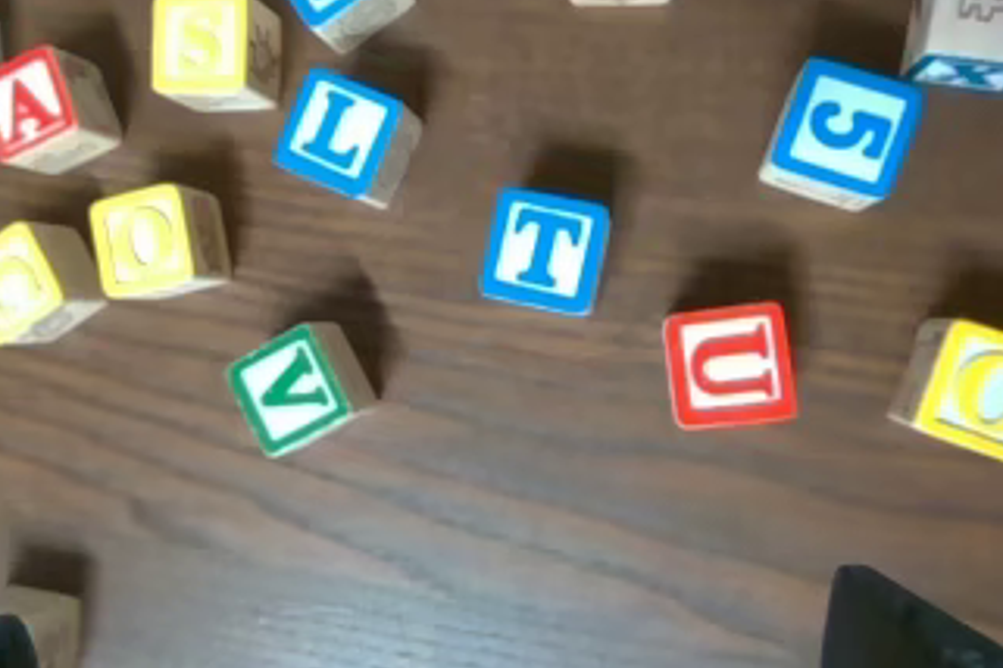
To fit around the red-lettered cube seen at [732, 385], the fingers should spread 0.031m.
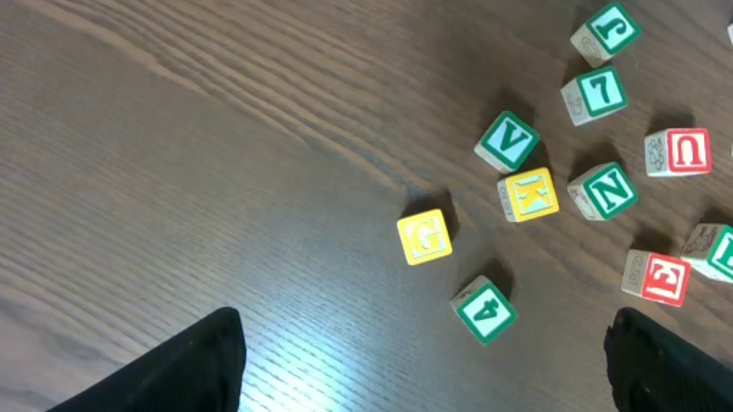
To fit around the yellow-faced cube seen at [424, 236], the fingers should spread 0.031m.
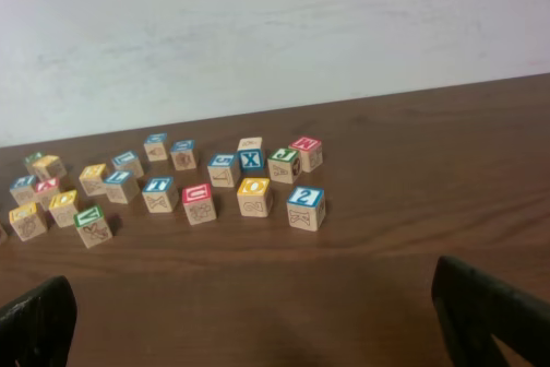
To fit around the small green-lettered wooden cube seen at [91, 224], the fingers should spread 0.029m.
